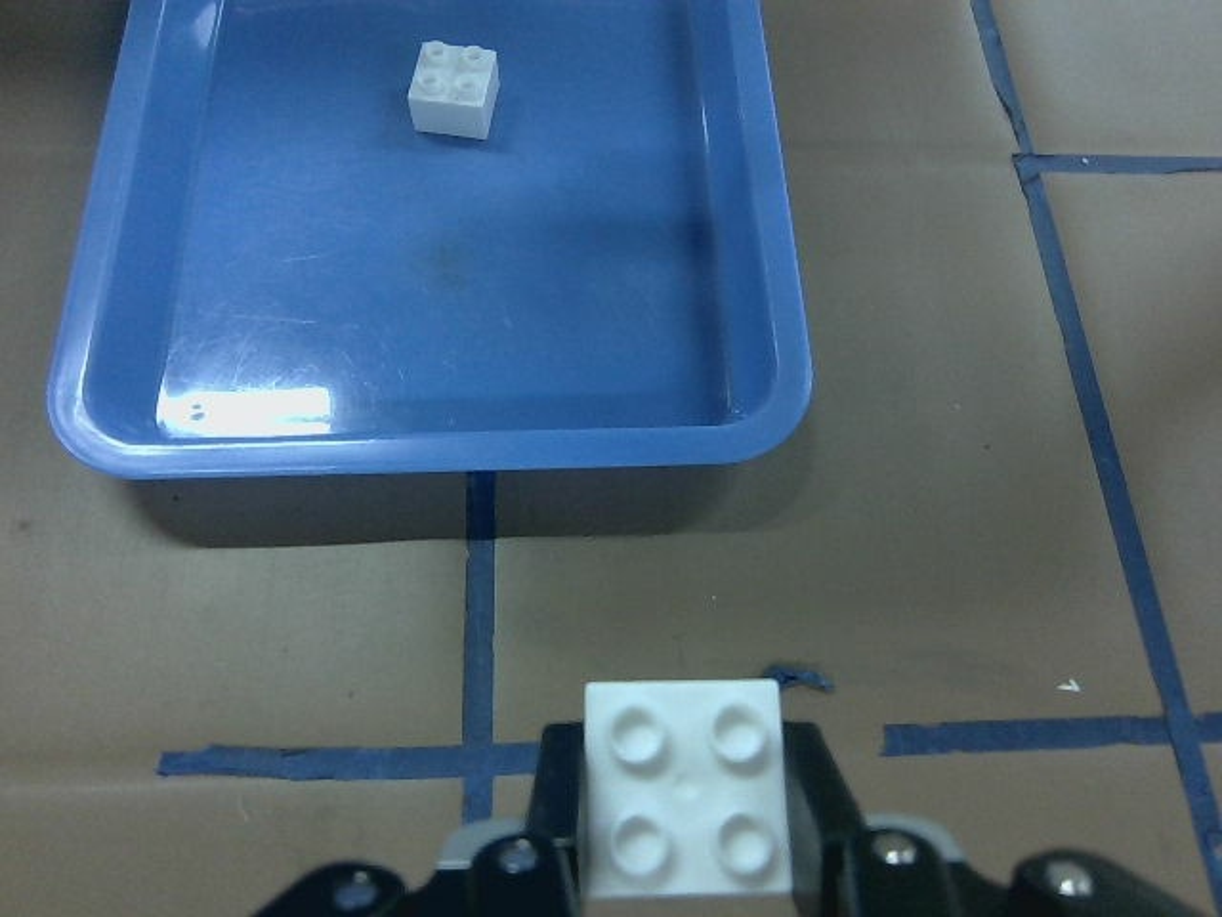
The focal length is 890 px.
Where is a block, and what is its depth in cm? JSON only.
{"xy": [455, 85], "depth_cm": 37.3}
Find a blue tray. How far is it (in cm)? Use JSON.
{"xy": [319, 287], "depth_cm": 35.5}
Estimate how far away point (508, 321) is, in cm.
35.3
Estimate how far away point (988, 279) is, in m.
0.370
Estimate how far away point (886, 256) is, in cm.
37.2
